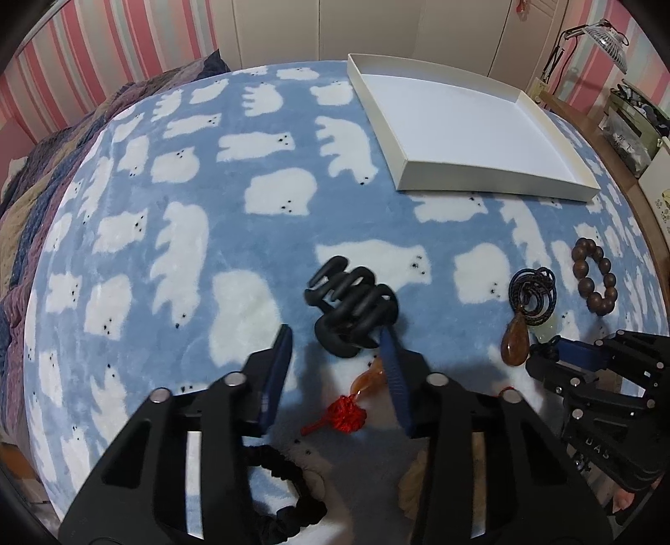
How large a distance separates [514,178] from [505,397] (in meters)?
0.21

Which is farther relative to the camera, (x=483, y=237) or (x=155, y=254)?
(x=483, y=237)

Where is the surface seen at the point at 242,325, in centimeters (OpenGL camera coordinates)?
(-5.7, -3.6, -15.0)

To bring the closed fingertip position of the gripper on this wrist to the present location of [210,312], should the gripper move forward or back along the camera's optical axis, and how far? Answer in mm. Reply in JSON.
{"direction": "forward", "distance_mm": 20}

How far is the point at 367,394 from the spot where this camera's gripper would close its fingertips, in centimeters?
4.4

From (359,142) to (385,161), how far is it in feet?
0.11

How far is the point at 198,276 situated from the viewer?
161mm

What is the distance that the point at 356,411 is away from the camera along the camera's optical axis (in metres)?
0.12

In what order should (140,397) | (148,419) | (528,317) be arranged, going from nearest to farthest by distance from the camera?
(148,419), (140,397), (528,317)

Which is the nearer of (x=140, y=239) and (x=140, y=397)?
(x=140, y=397)

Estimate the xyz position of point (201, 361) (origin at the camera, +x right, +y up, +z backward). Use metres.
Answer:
(-0.083, -0.058, -0.137)

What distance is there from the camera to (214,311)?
152mm

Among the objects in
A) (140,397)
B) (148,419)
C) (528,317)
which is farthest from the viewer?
(528,317)

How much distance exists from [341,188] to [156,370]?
0.19 meters

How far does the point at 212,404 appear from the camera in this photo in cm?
6.2

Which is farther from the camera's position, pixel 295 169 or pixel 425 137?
pixel 425 137

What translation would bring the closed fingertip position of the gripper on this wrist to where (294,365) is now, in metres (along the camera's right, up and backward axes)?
(-0.024, -0.022, -0.012)

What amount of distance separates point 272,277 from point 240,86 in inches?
11.46

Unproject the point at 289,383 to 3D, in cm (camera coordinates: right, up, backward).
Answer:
(-2.6, -6.7, -13.7)

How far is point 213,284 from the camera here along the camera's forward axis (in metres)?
0.16

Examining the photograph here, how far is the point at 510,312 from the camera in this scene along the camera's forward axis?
161 millimetres

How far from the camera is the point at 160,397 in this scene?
0.06 metres

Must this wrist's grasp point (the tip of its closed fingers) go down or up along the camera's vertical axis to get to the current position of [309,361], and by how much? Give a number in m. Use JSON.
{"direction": "down", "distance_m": 0.020}

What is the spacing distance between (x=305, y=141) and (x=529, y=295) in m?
0.24

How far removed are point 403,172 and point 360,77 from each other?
0.515 ft

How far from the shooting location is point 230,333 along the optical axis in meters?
0.15

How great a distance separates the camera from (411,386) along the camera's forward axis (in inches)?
2.95
